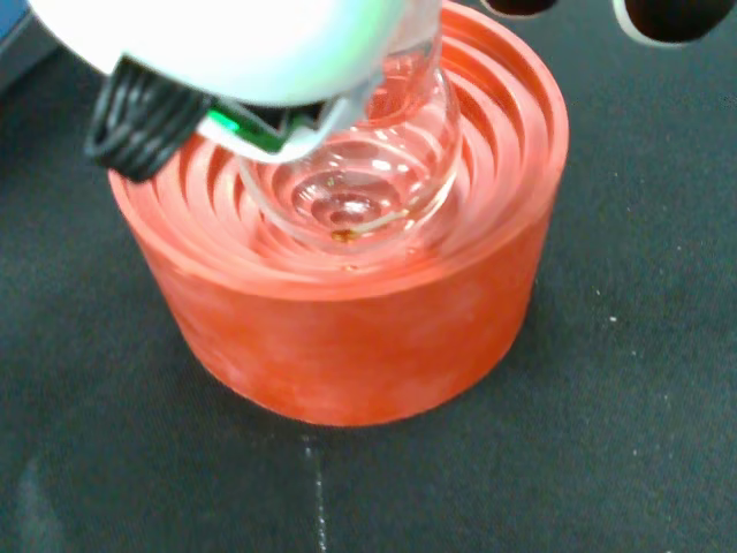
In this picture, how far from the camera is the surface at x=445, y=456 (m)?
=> 0.153
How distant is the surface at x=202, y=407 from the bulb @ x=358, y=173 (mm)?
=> 65
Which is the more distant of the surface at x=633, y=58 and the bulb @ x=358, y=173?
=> surface at x=633, y=58
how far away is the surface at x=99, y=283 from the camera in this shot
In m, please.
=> 0.184
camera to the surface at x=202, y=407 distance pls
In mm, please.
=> 162
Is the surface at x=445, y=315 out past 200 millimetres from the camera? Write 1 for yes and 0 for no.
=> 0
